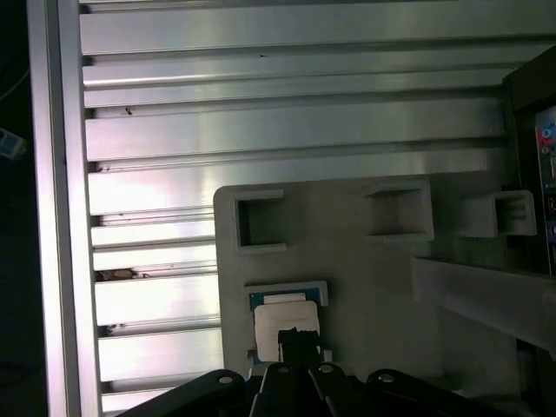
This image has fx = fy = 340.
| camera depth of point (371, 214) | 252 mm |
| point (175, 71) → point (103, 325) length | 194 mm |
| point (103, 325) range from camera | 247 mm |
| closest between point (9, 261) and point (364, 144) | Point (364, 144) |
| point (499, 60) observed depth | 268 mm |
| depth to point (175, 71) | 255 mm |
| distance point (364, 144) to point (9, 261) | 1158 mm |
